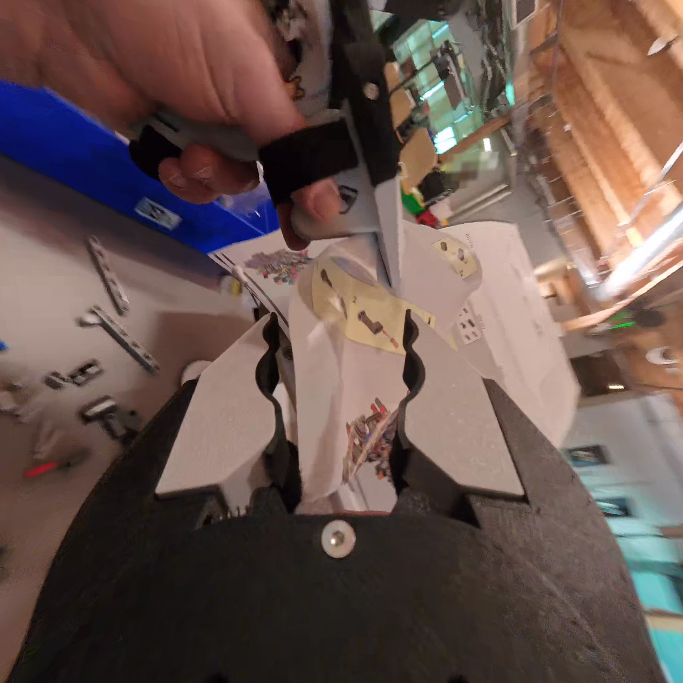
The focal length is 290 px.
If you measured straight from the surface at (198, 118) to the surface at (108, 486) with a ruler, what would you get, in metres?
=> 0.146m
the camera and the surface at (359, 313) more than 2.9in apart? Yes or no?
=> yes
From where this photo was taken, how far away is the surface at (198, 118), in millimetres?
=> 126mm
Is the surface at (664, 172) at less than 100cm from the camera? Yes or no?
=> no
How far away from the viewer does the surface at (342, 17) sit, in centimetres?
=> 11.8cm
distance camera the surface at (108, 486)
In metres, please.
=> 0.061m
